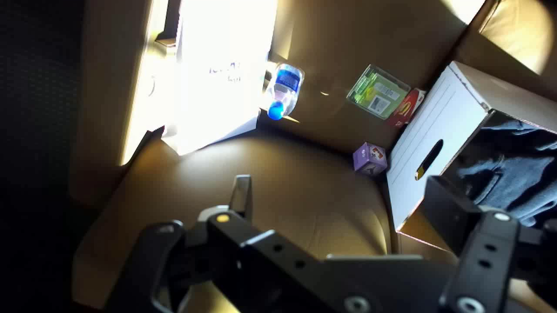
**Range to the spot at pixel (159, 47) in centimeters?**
Estimated at 53.0 cm.

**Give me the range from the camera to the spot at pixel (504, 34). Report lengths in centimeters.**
The camera is 71.5 cm from the spot at pixel (504, 34).

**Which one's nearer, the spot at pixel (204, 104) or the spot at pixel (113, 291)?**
It's the spot at pixel (113, 291).

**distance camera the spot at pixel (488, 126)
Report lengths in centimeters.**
It's roughly 61.1 cm from the lens.

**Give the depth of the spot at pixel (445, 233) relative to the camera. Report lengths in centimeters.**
Approximately 14.1 cm.

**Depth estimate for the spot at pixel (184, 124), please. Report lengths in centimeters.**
The camera is 62.3 cm from the spot at pixel (184, 124).

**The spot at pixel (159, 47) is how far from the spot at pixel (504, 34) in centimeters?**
Around 73.1 cm, point to point.

